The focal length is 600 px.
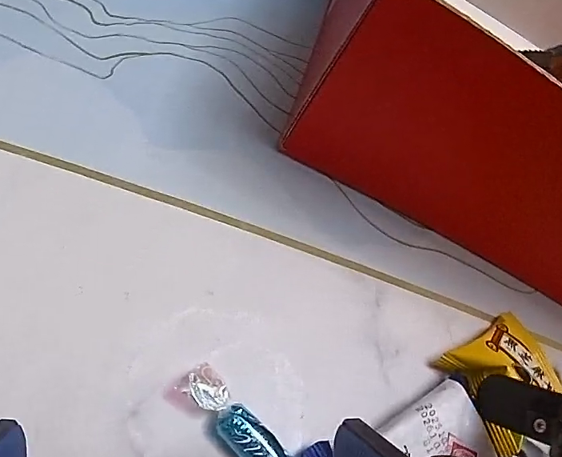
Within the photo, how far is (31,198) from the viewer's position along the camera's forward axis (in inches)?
8.49

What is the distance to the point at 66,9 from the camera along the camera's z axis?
26.4 centimetres

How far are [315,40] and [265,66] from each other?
0.135ft

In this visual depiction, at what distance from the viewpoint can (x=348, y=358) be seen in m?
0.235

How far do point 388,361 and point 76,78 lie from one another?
0.180 m

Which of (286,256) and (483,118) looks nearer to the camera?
(483,118)

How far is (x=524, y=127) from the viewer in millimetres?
207

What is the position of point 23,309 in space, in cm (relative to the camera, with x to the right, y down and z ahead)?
(-9.0, 2.8, 19.6)

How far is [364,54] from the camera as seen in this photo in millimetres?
206

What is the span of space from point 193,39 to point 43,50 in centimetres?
7.3

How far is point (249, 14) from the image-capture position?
303 millimetres

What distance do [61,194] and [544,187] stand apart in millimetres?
193

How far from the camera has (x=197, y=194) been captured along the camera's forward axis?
0.796ft

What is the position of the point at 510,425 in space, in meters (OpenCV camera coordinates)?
(0.089, 0.071, 0.206)

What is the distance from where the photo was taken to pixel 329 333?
0.236 meters

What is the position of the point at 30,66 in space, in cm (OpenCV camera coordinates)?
(-10.8, -7.4, 24.2)

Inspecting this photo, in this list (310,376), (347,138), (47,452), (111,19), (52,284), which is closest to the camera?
(47,452)

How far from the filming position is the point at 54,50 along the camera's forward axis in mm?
251

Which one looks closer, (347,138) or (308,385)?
(308,385)

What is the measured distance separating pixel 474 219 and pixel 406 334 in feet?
0.201

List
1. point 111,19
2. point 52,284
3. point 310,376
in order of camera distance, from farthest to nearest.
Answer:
point 111,19
point 310,376
point 52,284

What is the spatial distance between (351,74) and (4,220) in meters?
0.140

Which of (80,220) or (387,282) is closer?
(80,220)
